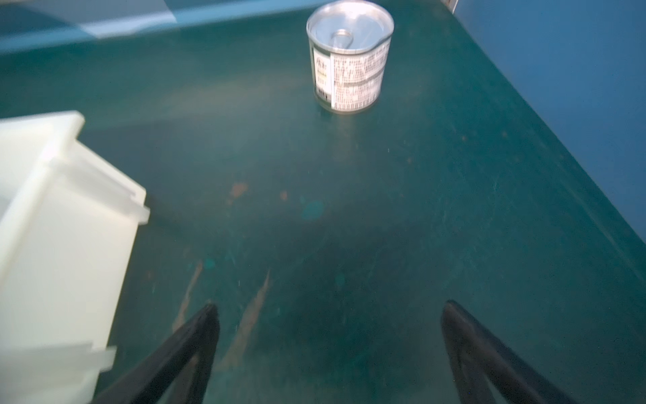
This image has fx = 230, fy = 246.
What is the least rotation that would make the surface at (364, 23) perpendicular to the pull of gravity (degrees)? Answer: 5
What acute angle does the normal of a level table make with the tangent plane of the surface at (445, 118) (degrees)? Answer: 90
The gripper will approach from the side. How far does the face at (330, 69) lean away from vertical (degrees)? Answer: 2
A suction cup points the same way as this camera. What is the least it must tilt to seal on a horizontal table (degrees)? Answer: 25
